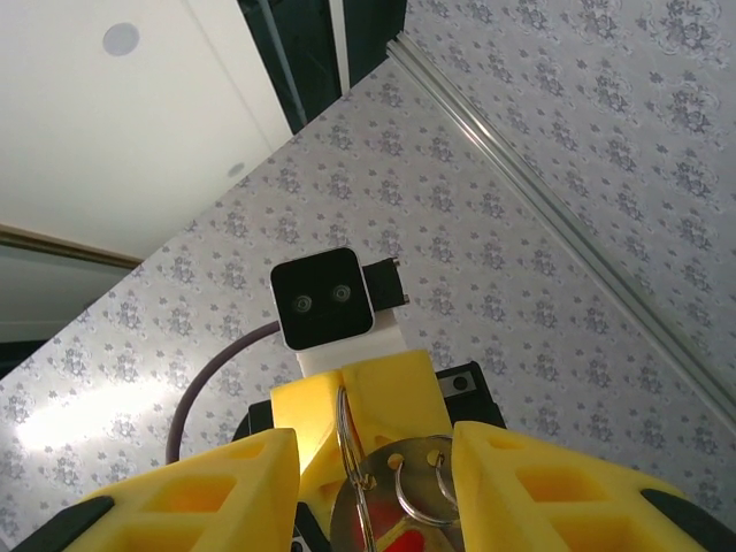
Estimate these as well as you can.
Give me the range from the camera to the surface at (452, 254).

75.7 cm

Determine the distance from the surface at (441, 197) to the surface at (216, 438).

54.4 cm

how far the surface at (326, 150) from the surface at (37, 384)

61.3 cm

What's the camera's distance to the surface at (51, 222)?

223.2 cm

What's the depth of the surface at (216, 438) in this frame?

72.3 cm

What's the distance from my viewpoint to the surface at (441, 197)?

76.6 cm

